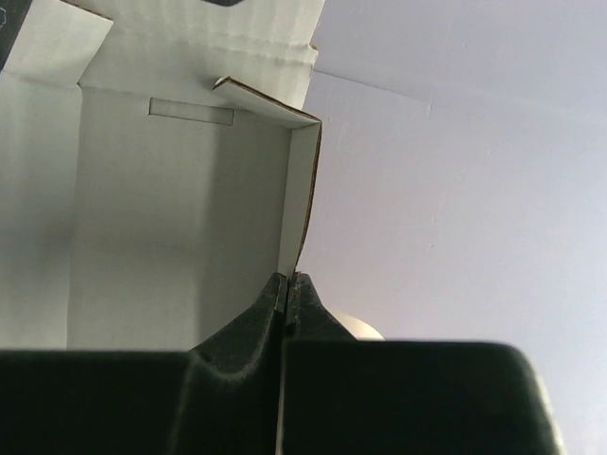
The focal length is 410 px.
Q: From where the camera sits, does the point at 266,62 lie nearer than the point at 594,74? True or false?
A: true
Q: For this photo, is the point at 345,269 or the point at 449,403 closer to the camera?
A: point at 449,403
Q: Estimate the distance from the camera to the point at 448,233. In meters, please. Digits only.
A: 0.617
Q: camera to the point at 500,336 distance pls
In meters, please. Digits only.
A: 0.628
